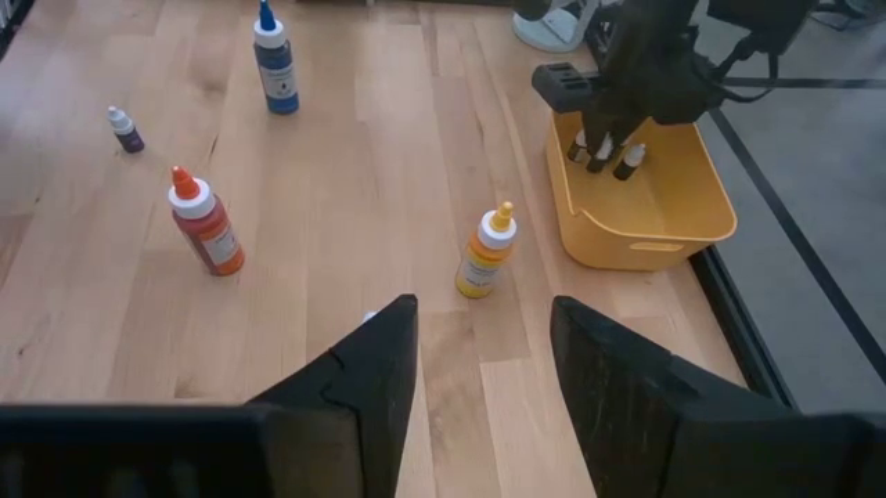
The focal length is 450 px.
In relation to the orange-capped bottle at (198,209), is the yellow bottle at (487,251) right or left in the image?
Right.

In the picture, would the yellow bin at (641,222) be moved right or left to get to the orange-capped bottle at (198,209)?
Left.

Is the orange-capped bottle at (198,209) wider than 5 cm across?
No.

